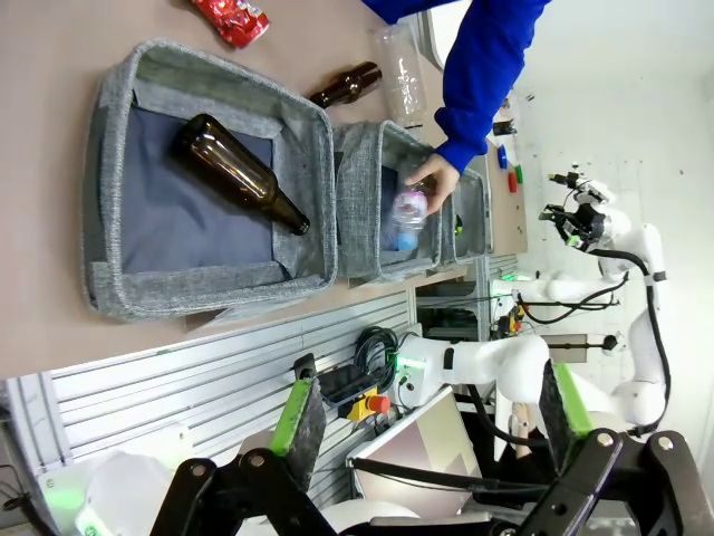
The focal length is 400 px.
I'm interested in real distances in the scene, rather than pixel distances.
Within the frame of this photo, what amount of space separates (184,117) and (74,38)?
149 millimetres

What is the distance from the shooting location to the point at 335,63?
61.7 centimetres

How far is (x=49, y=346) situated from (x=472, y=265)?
6.547 feet

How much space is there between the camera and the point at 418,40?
3.722 ft

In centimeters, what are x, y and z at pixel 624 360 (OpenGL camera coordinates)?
(212.6, -68.7, -269.5)

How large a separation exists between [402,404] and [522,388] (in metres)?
0.33

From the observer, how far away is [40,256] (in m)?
0.26

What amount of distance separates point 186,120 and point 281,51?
21.2cm

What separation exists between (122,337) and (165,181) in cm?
15.6

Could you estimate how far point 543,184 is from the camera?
121.55 inches

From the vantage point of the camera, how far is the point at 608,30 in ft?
7.39

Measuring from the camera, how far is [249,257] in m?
0.46

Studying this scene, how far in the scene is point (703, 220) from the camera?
2400 mm

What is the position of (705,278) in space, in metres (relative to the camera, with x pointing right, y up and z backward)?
(2.831, -0.037, -2.415)

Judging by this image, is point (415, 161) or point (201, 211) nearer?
point (201, 211)

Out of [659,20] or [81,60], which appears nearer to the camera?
[81,60]

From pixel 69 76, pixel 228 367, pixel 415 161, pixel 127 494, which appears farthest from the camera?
pixel 415 161

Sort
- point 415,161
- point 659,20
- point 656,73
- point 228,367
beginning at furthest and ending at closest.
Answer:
point 656,73, point 659,20, point 415,161, point 228,367

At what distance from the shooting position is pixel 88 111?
0.939 feet

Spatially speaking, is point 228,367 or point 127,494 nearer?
point 127,494

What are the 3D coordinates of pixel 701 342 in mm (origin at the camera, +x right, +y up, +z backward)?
(2832, -562, -2434)

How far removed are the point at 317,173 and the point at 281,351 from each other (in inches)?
14.02

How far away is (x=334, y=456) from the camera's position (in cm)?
83.0
